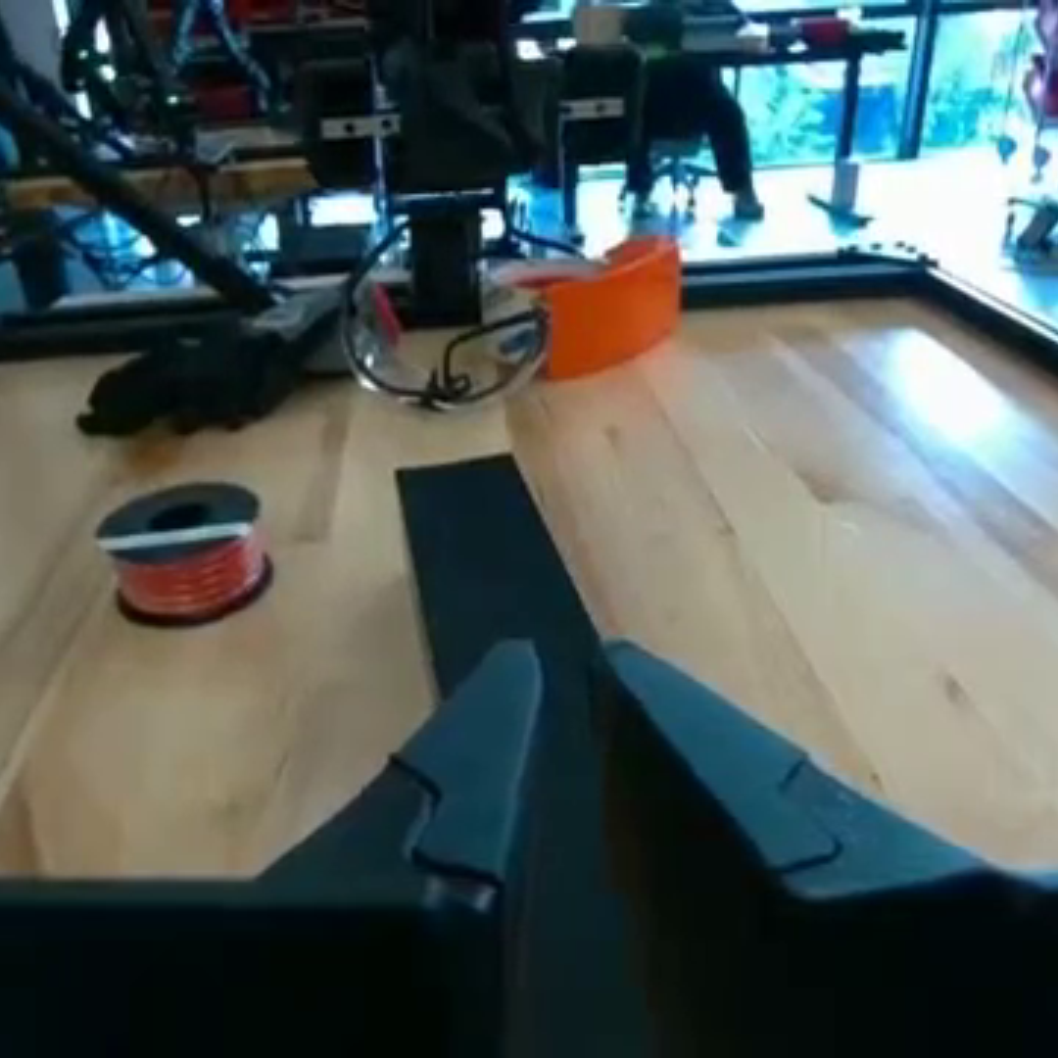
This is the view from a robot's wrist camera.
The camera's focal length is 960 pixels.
Query: The orange-wound spool: how wide? Round it.
Result: 2 inches
Query: What depth would a depth sensor at the camera report for the orange-wound spool? Round it.
Result: 15 inches
